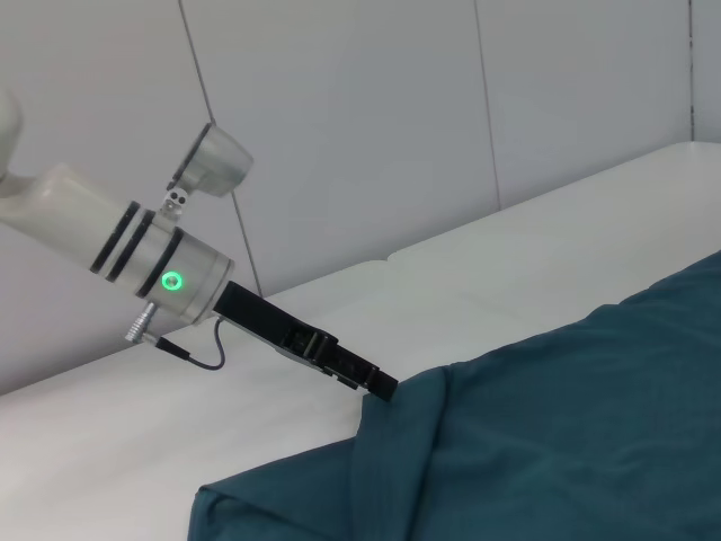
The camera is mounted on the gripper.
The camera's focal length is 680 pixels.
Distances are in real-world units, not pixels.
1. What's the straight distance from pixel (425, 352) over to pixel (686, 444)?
0.249 m
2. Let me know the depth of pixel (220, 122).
0.768 m
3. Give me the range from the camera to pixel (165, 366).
0.728 m
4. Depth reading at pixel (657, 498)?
0.416 m
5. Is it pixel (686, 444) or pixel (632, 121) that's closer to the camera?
pixel (686, 444)
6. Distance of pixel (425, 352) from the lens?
0.645 m
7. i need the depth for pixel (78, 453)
0.597 m
